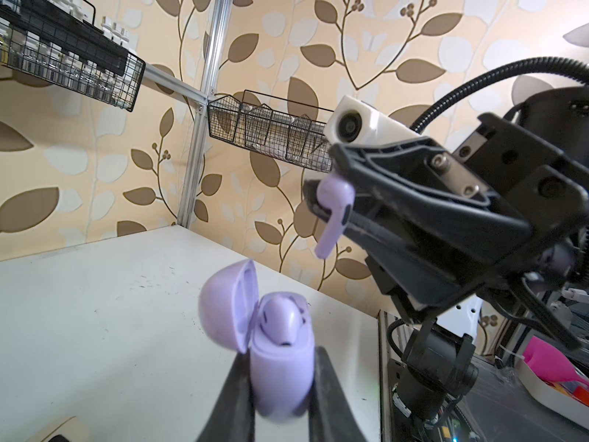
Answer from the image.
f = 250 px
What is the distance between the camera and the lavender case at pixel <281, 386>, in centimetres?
6.9 centimetres

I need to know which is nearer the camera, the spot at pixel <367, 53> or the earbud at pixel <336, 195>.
the earbud at pixel <336, 195>

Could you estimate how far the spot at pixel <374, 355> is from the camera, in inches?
20.8 inches

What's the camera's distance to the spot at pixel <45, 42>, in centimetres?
31.2 centimetres

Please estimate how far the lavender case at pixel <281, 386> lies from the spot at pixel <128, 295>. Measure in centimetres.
50.8 centimetres

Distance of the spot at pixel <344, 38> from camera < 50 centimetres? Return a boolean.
false

